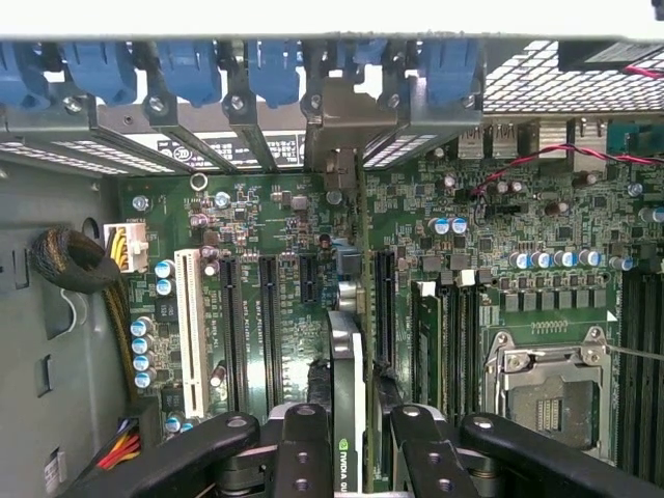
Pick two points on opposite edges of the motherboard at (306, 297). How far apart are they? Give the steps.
Physical size ~ 27.9 cm
Opposite edges: (129, 290), (632, 312)
Apparent size = sqrt((632 - 129)**2 + (312 - 290)**2) = 503 px
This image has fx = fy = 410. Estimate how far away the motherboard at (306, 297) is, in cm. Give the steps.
Distance from the camera = focal length * physical size / apparent size = 410 * 27.9 / 503 = 22.7 cm
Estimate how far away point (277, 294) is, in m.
0.22
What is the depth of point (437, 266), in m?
0.22
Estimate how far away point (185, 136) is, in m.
0.12
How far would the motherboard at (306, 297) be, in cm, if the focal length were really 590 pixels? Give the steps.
Distance from the camera = focal length * physical size / apparent size = 590 * 27.9 / 503 = 32.7 cm
